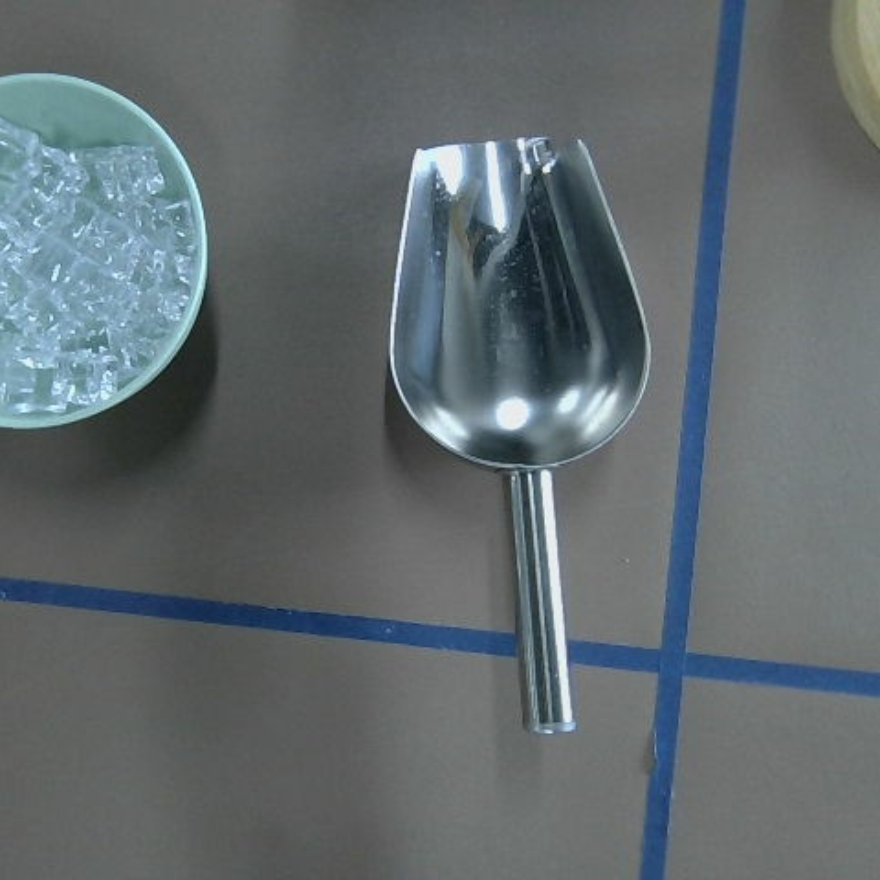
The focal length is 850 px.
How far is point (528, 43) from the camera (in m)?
0.370
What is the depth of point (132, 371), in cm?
33.0
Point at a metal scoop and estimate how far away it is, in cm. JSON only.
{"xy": [519, 334], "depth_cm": 34.1}
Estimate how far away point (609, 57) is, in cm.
36.8
